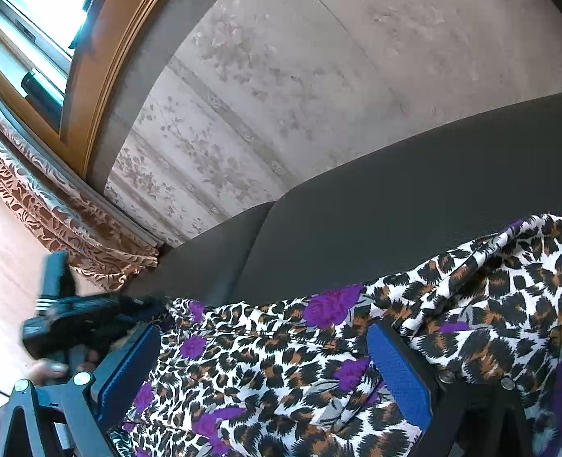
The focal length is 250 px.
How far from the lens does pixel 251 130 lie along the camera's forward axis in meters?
0.32

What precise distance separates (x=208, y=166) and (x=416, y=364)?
0.39 m

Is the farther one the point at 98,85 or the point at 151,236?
the point at 151,236

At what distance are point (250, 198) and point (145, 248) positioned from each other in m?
0.36

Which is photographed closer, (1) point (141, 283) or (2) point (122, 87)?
(2) point (122, 87)

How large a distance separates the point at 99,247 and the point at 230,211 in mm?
365

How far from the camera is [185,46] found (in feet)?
0.79

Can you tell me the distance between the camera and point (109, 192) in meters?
0.51

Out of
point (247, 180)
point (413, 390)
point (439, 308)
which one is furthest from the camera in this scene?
point (247, 180)

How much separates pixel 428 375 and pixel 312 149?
285mm

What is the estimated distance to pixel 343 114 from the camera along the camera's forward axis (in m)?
0.26

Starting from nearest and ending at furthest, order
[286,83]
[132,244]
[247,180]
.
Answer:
1. [286,83]
2. [247,180]
3. [132,244]

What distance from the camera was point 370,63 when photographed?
0.20 m

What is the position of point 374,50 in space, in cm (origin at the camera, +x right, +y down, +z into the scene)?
(9.5, -17.4, 18.8)

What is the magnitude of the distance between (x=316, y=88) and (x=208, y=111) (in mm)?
154

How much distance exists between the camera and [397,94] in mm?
214

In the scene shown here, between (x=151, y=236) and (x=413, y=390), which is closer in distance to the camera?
(x=413, y=390)

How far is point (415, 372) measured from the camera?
0.221 ft

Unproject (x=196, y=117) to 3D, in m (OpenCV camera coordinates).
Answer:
(-0.119, -0.163, 0.325)

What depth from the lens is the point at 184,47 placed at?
0.788 feet

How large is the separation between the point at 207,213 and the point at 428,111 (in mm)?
411

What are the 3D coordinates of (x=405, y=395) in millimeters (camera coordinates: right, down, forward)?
(46, 58, 68)

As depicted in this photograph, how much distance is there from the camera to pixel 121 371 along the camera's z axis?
0.06m
